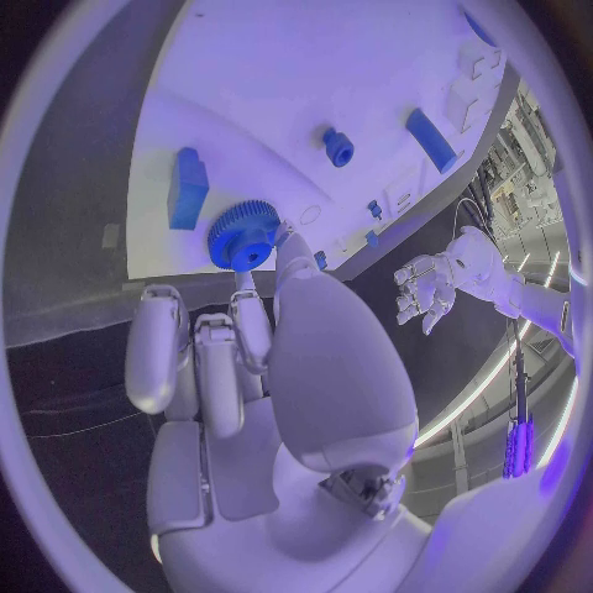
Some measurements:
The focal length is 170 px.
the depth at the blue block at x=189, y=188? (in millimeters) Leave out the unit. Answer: 50
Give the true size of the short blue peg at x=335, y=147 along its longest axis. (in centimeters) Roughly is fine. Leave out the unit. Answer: 2
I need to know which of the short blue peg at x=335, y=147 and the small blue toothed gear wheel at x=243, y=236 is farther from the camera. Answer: small blue toothed gear wheel
